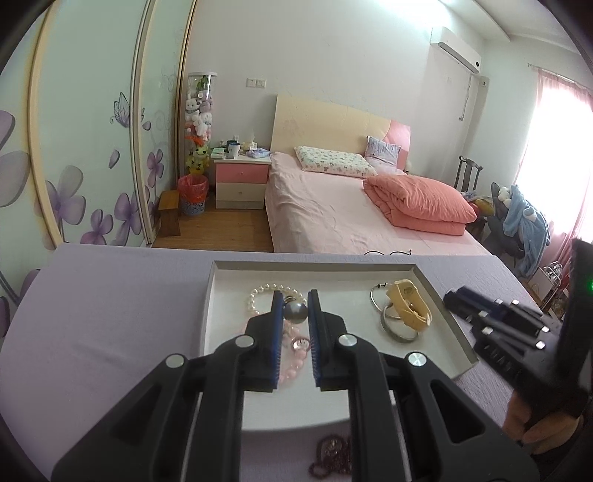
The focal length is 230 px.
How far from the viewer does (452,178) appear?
100.82 inches

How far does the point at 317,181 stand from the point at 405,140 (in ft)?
4.50

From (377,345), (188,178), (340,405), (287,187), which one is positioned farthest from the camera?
(188,178)

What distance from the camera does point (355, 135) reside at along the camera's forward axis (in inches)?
79.27

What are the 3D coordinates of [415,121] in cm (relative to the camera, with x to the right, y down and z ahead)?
(137.3, -138.5, 206.6)

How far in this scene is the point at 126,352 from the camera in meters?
0.18

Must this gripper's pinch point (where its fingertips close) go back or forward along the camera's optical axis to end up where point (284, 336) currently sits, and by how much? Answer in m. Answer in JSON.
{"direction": "forward", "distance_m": 0.116}

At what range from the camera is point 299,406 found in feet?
0.59

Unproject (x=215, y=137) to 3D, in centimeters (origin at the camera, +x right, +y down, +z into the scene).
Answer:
(-72.9, -96.4, 184.5)

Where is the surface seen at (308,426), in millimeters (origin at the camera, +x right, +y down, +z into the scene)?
(11, 149, 139)

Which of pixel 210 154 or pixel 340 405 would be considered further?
pixel 210 154

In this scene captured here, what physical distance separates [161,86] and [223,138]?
2.669 ft

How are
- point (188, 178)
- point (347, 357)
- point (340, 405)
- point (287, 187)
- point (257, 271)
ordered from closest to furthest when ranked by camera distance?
point (347, 357), point (340, 405), point (257, 271), point (287, 187), point (188, 178)

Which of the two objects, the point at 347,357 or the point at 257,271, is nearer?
the point at 347,357

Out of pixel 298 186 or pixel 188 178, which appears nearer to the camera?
pixel 298 186

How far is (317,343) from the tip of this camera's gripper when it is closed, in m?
0.06

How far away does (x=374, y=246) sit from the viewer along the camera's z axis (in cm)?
102.2

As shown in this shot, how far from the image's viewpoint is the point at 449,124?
83.81 inches

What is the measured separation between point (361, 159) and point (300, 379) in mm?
2034

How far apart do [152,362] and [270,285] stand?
184 millimetres

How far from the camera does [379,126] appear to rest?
2006 mm

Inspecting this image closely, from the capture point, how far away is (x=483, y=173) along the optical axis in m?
2.07

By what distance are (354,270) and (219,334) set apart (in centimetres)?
21.2

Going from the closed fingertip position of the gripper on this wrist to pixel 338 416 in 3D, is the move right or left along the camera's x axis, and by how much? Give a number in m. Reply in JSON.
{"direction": "right", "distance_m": 0.042}

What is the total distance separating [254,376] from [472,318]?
0.574 ft

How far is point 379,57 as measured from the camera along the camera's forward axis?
160.8cm

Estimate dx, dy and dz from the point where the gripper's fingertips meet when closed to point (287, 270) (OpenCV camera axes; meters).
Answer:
(-0.011, 0.004, 0.183)
